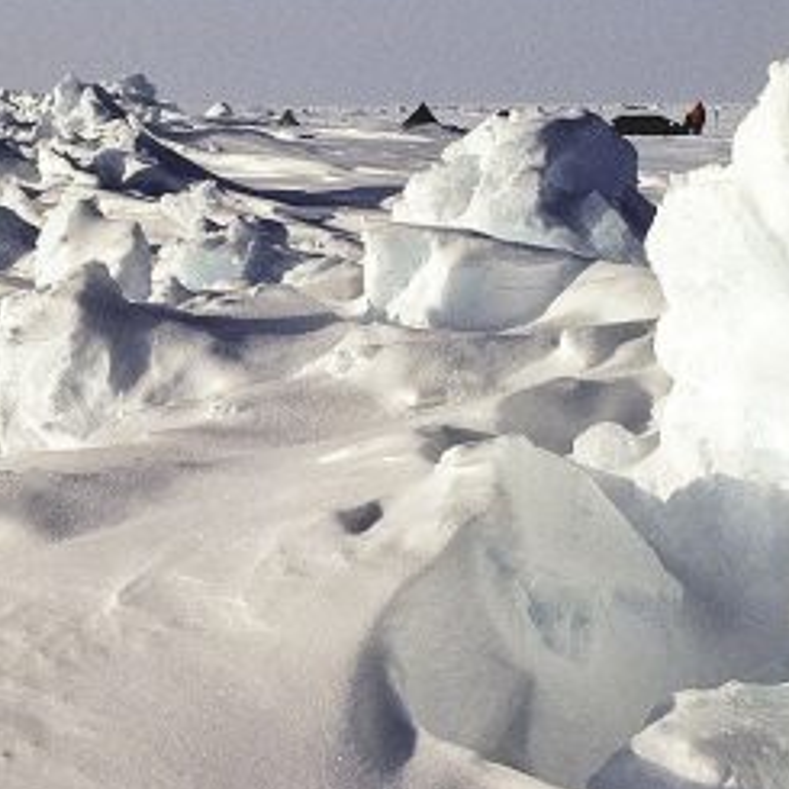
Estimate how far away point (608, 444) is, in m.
2.428
